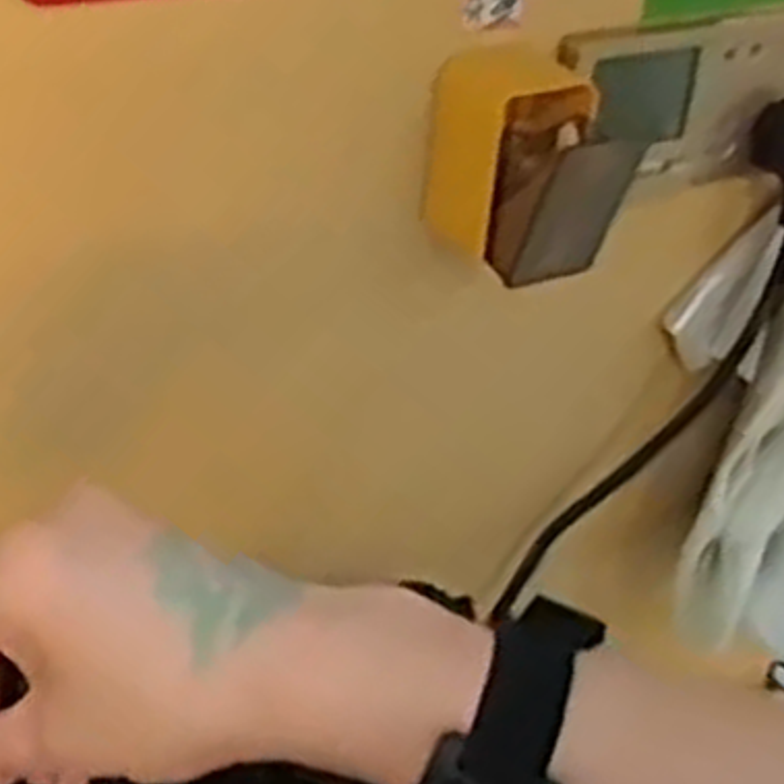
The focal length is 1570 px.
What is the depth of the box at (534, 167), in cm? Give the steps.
Edges: (526, 45), (526, 286)
Physical span ~ 10.6 cm
Span in pixels = 286 - 45 = 241 px
Depth = focal length * physical span / span in pixels = 1570 * 10.6 / 241 = 69.1 cm
